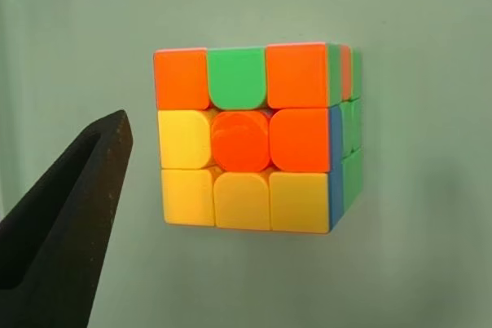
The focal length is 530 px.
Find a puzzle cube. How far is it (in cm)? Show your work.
Location: (258, 104)
Edge pixels: (257, 47), (259, 230)
Apparent size = sqrt((259 - 257)^2 + (230 - 47)^2) = 183 px
True size ≈ 5.5 cm
Depth = focal length * true size / apparent size = 530 * 5.5 / 183 = 15.9 cm
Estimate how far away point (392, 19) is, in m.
0.194
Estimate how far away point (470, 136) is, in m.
0.193
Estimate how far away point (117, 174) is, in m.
0.115
